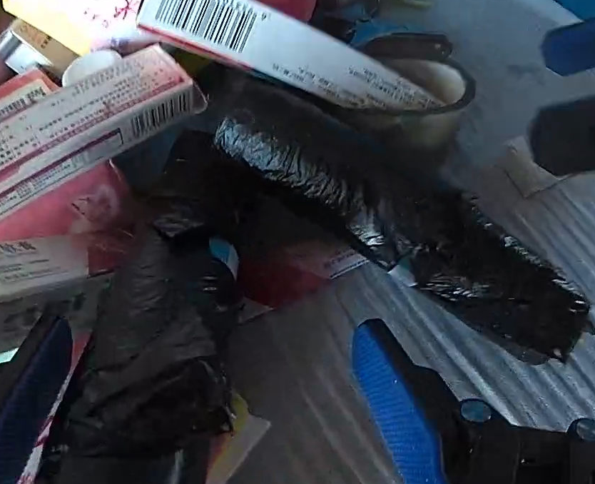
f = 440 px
From the camera's point of view, is point (x=306, y=93) or the black bag roll located at (x=145, y=365) farther away?
point (x=306, y=93)
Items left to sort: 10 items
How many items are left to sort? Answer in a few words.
10 items
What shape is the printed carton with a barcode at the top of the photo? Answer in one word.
Rectangular
How far are the black bag roll located at (x=145, y=365) and point (x=306, y=93) from each other in centimeters?
11.0 cm
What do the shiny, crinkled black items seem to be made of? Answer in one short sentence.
They seem to be made of thin plastic.
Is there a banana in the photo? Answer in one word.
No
